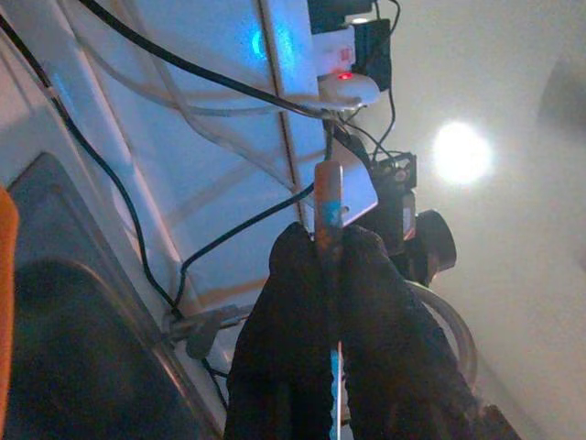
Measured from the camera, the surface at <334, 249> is 8.9 cm away.
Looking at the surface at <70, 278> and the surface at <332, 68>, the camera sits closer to the surface at <70, 278>.
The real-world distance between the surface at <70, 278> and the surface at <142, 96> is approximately 16.7 cm.
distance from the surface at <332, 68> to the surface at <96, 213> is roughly 26.1 cm
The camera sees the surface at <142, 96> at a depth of 33.9 cm.
